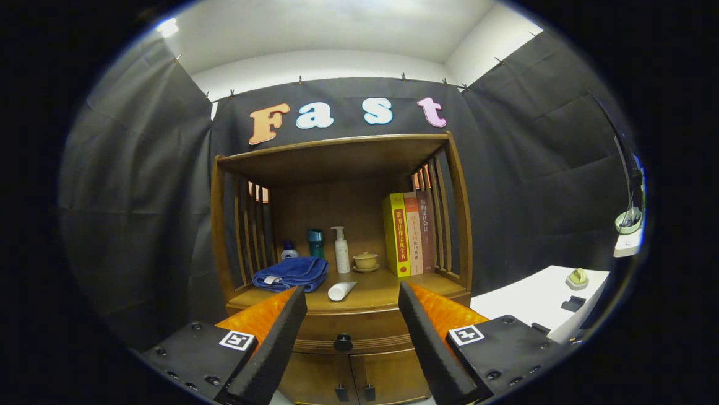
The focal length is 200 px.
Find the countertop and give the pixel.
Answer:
(375,291)

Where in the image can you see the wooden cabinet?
[346,251]

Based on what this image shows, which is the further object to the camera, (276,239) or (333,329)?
(276,239)

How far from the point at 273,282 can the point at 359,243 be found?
40.1cm

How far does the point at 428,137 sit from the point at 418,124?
1023 mm

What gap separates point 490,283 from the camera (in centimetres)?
113.0

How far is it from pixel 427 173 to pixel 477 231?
844 mm

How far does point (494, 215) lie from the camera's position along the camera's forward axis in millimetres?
1221

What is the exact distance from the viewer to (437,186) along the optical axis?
564mm

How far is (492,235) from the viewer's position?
3.906 ft

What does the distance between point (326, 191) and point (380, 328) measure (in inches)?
24.59

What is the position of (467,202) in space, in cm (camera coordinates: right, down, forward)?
(24.8, -0.3, 41.9)

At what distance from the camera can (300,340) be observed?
347 millimetres

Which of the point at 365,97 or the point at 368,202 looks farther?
the point at 365,97

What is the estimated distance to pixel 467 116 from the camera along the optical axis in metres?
1.387

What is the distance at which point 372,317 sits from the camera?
36.3cm

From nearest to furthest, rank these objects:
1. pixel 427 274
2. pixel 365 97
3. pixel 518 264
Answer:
pixel 427 274 < pixel 518 264 < pixel 365 97

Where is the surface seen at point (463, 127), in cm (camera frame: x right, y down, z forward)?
(83.6, -69.1, 136.3)

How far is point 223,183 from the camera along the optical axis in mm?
448
